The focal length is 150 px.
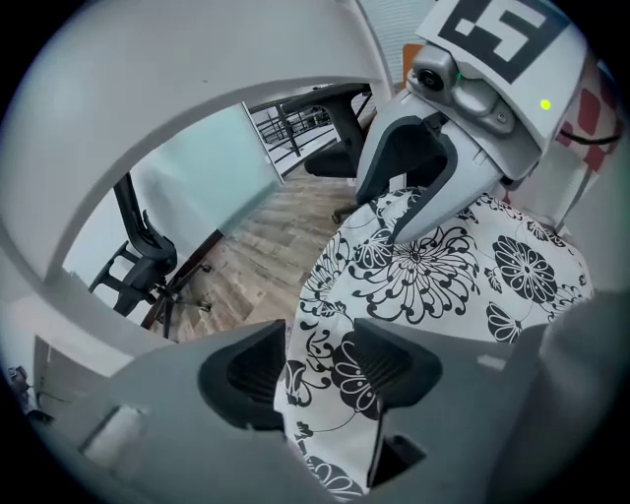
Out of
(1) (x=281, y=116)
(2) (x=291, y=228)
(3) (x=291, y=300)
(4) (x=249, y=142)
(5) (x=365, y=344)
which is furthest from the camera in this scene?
(1) (x=281, y=116)

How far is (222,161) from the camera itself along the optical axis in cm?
111.4

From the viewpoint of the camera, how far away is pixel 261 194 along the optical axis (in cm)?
152.3

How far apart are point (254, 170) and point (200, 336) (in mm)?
1515

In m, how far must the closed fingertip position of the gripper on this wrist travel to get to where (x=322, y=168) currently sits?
0.49

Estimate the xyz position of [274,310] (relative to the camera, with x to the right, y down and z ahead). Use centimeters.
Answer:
(-20.3, 29.6, 66.6)

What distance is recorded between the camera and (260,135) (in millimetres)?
1284

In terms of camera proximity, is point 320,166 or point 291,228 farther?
point 291,228

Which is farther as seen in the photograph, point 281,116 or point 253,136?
point 281,116

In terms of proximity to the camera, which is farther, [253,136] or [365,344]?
[253,136]

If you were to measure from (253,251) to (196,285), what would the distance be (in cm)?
59.3

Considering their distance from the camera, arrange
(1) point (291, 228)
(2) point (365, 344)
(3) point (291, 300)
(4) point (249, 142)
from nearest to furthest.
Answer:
(2) point (365, 344) < (3) point (291, 300) < (1) point (291, 228) < (4) point (249, 142)

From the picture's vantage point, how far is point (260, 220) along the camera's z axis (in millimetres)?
1286

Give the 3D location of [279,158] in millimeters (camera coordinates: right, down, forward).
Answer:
(-536, -1292, 1898)

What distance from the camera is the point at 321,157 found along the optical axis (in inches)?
17.90

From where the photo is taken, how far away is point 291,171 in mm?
1927

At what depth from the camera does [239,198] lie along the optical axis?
4.444 ft

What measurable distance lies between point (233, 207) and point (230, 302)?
97.7 centimetres

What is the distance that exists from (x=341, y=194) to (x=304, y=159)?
131.1 cm

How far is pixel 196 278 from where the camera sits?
1.06 m

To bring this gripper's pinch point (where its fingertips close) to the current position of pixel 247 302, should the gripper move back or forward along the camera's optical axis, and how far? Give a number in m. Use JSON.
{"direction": "forward", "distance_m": 0.633}

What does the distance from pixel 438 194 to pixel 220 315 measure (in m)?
1.01

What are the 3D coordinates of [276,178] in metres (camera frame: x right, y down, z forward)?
(-0.470, -0.820, 1.597)

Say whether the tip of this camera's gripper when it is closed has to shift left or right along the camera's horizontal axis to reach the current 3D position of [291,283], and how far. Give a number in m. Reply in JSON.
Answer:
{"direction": "left", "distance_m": 0.134}

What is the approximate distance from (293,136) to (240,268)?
2.09m

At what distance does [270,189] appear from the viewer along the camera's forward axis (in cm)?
158.6

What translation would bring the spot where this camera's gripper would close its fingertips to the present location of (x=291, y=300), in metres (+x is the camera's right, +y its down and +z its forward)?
(-0.125, 0.192, 0.564)
